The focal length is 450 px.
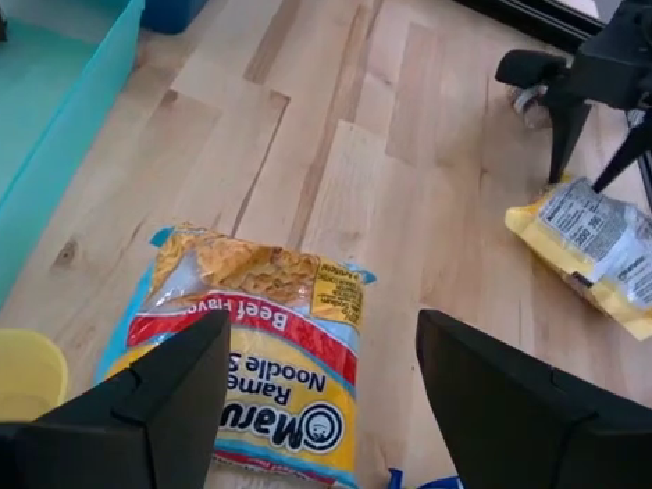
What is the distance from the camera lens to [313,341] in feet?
0.71

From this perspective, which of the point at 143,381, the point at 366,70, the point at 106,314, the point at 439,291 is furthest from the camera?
the point at 366,70

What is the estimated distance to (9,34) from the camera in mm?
303

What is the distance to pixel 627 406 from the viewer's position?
0.216ft

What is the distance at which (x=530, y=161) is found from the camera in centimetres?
43.8

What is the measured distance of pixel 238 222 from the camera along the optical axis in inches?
11.49

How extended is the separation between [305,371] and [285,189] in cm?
15.1

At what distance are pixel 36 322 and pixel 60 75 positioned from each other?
184mm

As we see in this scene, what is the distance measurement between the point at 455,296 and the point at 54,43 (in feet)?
1.12

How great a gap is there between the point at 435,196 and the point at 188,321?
0.786 feet

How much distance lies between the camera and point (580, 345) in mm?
340

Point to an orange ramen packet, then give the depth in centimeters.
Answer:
(256,343), 20.3 centimeters

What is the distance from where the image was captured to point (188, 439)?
0.237ft

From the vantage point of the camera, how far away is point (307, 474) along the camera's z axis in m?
0.20

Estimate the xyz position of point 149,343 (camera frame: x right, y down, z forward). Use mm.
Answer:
(-79, 44, 193)

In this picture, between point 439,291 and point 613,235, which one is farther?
point 613,235

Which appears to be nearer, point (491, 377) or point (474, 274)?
point (491, 377)

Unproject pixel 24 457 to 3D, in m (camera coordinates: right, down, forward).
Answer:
(-0.024, 0.017, 0.033)
